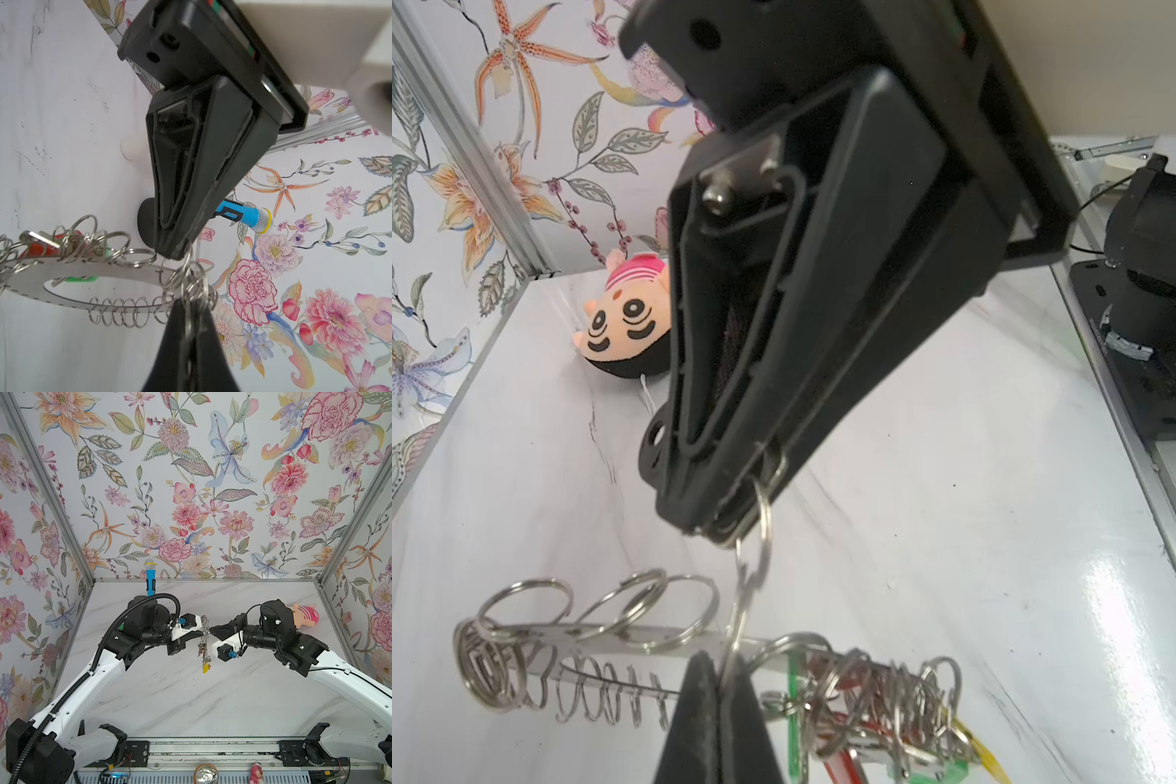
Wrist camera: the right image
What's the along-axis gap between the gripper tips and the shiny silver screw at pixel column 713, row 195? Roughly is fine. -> Measured along the approach axis, the fingertips are short of the shiny silver screw at pixel column 713, row 195 by 0.06 meters.
